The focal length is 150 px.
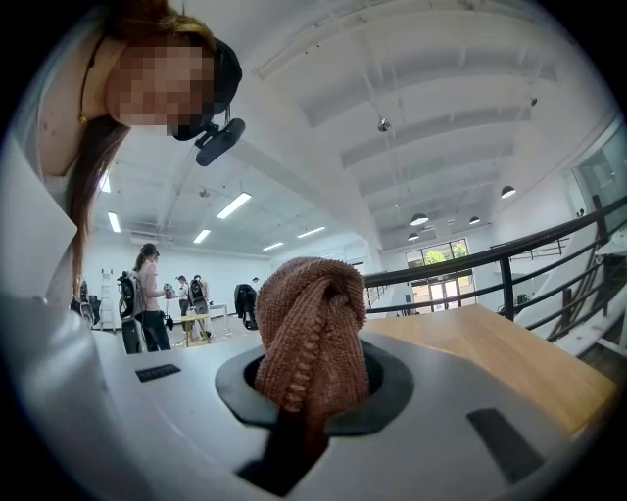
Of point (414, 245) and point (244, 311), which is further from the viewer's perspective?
point (414, 245)

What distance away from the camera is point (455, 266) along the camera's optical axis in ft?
2.208

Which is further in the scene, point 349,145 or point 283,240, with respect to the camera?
point 283,240

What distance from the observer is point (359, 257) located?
6341 millimetres

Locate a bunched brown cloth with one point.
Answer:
[309, 318]

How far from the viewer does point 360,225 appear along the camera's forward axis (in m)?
3.884

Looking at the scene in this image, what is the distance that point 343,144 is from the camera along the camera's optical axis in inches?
112.76

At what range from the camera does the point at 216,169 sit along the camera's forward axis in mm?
2740

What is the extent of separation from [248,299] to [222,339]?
5.837ft

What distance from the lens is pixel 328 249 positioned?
6.702 m

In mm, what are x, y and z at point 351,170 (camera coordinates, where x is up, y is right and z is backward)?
(2203, 920, -3685)

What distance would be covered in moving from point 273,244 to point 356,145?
5.651 meters

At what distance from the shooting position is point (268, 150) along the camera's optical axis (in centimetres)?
121.8

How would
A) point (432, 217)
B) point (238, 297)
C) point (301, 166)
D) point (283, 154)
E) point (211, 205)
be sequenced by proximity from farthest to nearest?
point (432, 217), point (211, 205), point (238, 297), point (301, 166), point (283, 154)

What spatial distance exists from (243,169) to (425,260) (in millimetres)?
8159

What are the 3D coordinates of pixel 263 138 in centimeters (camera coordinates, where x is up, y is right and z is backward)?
(108.5, -51.9, -116.8)

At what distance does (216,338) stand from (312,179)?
171.70 inches

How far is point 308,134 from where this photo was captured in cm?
209.8
